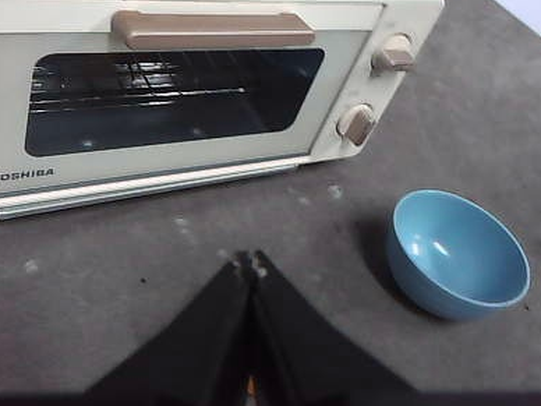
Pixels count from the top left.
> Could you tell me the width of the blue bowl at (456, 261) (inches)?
4.5 in
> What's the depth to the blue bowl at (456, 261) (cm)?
56.8 cm
